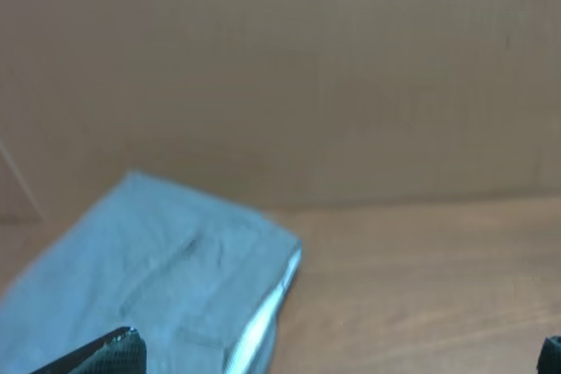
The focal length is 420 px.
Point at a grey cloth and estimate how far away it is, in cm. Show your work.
Location: (171, 266)
Edges: (17, 280), (271, 352)
Size in pixels = sqrt((271 - 17)^2 + (352 - 280)^2) = 264 px
True size: about 25.5 cm
Distance = focal length * true size / size in pixels = 420 * 25.5 / 264 = 40.6 cm
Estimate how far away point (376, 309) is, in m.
0.476
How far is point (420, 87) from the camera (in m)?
0.590
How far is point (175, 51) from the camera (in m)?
0.531
